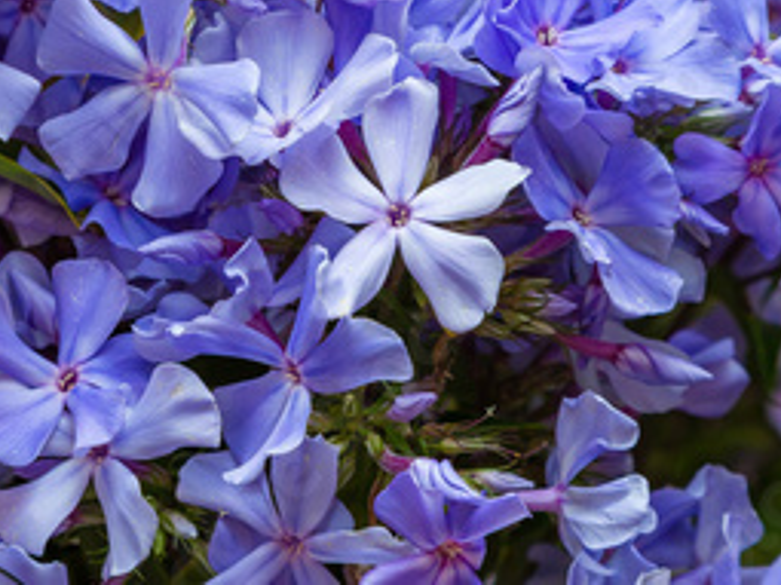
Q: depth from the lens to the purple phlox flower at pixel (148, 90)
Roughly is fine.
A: 29cm
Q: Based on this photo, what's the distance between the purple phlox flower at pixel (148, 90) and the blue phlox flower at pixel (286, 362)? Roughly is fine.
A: 4cm
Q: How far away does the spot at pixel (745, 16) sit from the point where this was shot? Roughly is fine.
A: 31cm
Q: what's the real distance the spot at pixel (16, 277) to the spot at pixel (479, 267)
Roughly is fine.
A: 6cm
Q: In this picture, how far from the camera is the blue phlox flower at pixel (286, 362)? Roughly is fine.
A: 29cm
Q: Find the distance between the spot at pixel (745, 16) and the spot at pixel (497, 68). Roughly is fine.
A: 4cm
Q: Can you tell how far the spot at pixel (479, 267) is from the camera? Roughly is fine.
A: 28cm
